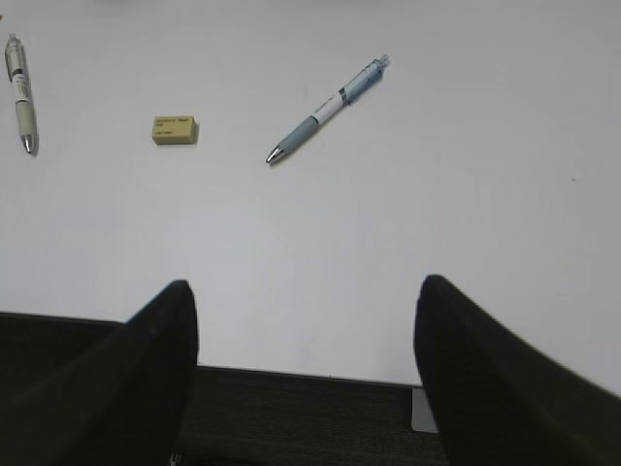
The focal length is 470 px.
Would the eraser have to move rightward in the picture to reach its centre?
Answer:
yes
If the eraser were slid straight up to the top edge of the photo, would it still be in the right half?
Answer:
no
